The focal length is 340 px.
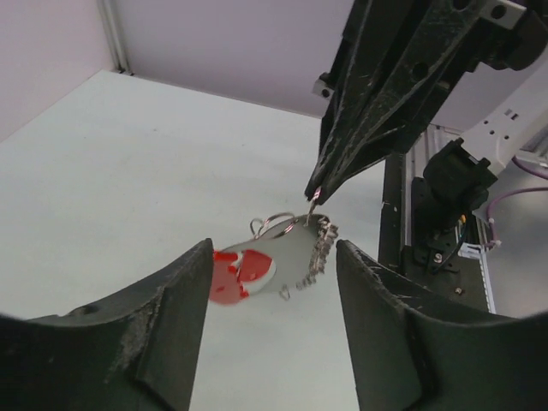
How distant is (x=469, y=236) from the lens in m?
0.562

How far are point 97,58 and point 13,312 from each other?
2.040 ft

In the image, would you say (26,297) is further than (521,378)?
Yes

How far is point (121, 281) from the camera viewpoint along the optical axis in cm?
45.2

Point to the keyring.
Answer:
(267, 259)

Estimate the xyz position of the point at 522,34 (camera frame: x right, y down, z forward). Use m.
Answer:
(0.180, -0.127, 0.243)

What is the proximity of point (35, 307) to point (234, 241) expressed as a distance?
0.880 ft

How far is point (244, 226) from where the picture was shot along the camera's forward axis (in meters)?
0.533

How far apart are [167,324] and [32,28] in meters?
0.764

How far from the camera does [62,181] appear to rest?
56.0 cm

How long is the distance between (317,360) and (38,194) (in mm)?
500

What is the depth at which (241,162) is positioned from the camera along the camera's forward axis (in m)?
0.633

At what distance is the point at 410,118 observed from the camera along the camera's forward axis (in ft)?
0.661

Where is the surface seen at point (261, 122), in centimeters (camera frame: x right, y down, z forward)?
(-3.3, -18.5, 72.4)

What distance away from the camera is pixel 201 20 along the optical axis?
2.450 feet

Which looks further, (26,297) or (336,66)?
(26,297)

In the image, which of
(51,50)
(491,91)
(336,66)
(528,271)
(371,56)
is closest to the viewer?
(371,56)

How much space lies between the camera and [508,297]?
0.491 m
